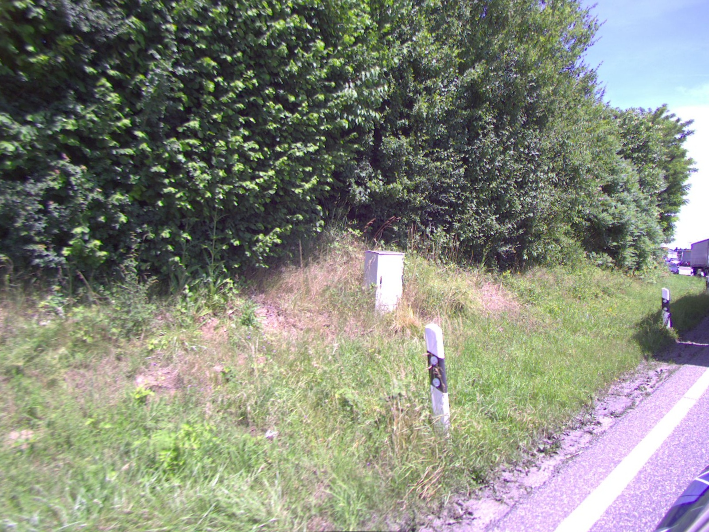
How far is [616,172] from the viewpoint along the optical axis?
755 inches

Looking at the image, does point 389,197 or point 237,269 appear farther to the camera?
point 389,197

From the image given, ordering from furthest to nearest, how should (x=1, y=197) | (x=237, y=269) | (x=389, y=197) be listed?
1. (x=389, y=197)
2. (x=237, y=269)
3. (x=1, y=197)

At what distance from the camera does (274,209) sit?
21.0ft

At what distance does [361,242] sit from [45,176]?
5493mm

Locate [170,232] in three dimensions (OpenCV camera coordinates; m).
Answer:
(-2.14, -0.38, 5.13)

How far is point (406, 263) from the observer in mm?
8757

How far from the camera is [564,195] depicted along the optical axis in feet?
42.2

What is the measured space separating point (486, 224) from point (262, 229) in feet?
19.5

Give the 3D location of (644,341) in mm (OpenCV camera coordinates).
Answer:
(4924, 1234, 7470)

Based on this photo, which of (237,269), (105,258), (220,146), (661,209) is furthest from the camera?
(661,209)

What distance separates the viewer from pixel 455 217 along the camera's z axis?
1047 cm

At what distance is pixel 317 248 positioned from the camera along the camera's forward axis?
320 inches

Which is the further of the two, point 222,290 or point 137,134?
point 222,290

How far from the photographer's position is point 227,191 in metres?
5.46

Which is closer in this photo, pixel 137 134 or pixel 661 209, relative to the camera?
pixel 137 134

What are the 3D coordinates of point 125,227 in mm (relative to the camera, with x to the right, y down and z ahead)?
(-2564, -414, 4926)

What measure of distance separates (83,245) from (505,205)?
9.16m

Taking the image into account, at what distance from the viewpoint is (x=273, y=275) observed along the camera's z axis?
6647mm

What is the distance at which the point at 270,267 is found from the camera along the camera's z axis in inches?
273

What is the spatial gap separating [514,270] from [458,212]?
1836 millimetres

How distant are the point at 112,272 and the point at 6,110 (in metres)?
1.83

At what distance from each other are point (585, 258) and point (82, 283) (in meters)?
18.5
